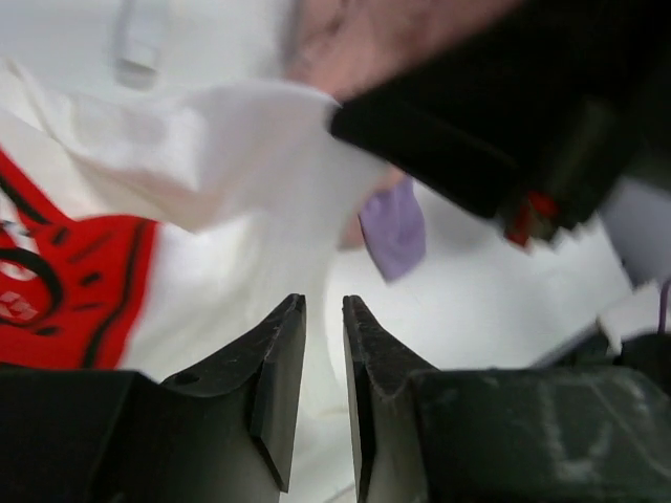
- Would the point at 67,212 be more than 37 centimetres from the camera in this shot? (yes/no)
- No
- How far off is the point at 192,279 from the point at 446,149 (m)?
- About 0.123 metres
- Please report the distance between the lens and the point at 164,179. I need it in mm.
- About 241 millimetres
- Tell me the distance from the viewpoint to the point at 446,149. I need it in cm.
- About 14.2 centimetres
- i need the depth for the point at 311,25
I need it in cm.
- About 39.7 centimetres
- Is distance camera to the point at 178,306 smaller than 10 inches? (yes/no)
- Yes
